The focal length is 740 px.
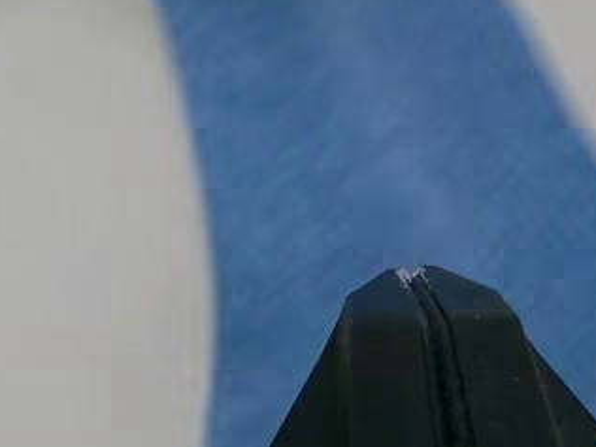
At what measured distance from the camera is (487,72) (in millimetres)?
154

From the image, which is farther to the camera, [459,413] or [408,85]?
[408,85]

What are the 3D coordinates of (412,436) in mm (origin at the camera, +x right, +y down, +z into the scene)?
(10, 18, 62)

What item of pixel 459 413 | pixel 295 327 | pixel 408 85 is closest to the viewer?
pixel 459 413

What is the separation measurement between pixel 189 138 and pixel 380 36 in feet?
0.158

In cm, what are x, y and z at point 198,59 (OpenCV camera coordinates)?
(-2.0, -3.3, 15.1)

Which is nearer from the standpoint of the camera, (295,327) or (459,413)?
(459,413)

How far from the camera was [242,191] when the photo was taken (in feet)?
0.430

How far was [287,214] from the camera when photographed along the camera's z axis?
12.9 centimetres

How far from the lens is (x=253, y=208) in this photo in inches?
5.10

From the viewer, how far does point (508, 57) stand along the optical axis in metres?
0.158

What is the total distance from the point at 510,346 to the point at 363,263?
0.053m

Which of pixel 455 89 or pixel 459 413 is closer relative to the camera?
pixel 459 413

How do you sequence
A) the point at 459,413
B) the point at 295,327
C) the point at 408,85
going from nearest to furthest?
1. the point at 459,413
2. the point at 295,327
3. the point at 408,85

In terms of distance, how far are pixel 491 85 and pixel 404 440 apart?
4.20 inches

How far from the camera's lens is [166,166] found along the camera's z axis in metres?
0.138

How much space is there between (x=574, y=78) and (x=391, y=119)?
0.046 metres

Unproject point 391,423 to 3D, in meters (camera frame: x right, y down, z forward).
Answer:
(0.008, 0.017, 0.063)

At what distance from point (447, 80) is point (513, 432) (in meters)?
0.103

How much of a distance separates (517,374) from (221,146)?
0.083 metres

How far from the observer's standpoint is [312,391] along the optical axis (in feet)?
0.236

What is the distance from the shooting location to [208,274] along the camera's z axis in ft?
0.406

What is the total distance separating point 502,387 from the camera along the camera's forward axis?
0.066 metres
